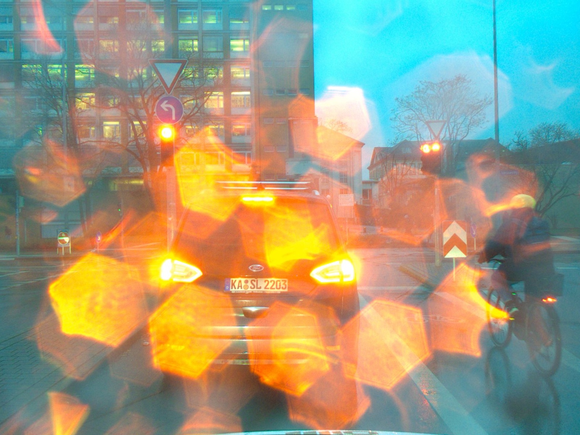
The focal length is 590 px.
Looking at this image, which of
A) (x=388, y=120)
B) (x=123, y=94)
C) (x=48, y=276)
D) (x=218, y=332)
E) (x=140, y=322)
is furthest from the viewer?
(x=48, y=276)

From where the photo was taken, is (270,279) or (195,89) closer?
(270,279)

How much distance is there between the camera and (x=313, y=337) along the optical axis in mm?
4653

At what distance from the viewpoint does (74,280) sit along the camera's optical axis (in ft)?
93.8

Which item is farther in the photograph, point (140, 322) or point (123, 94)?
point (123, 94)

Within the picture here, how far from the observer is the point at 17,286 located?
91.0 ft

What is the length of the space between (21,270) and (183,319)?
2591 cm

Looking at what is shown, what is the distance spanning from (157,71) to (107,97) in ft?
3.89

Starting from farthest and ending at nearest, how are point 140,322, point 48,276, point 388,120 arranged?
1. point 48,276
2. point 388,120
3. point 140,322

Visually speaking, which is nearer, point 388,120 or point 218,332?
point 218,332

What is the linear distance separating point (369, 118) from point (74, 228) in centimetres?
1848

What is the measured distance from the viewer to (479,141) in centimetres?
1514

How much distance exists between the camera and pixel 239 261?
474cm

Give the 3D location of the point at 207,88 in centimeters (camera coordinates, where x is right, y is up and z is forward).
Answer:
(-179, 266, 1267)

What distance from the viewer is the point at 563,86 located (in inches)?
460

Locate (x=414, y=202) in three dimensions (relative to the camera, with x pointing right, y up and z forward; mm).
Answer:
(2686, 318, 12575)

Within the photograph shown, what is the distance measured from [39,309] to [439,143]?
22.2 m

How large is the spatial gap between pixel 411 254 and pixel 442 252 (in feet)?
2.24

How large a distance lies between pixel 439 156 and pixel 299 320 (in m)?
8.65

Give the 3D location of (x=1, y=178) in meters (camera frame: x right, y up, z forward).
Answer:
(-37.68, 4.85, 77.20)

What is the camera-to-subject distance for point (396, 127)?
15.6 metres

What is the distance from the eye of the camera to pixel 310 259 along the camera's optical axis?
4773 mm

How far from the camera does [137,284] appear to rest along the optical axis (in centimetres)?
1229
